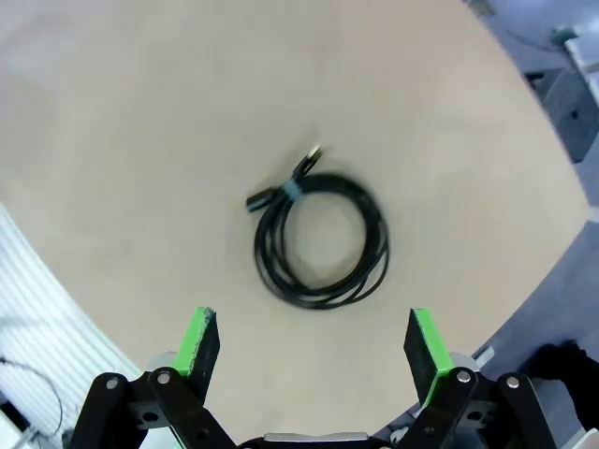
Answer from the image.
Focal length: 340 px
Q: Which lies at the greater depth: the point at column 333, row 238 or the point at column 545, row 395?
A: That's the point at column 545, row 395.
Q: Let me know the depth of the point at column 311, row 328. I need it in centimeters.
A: I'd estimate 37.5 centimeters.
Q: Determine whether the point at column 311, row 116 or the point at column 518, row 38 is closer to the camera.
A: The point at column 311, row 116 is closer to the camera.
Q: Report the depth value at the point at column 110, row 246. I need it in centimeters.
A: The camera is 34.8 centimeters from the point at column 110, row 246.
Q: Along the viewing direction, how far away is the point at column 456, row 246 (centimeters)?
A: About 36.5 centimeters.
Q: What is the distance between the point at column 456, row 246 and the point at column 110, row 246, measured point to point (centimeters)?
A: About 40.0 centimeters apart.
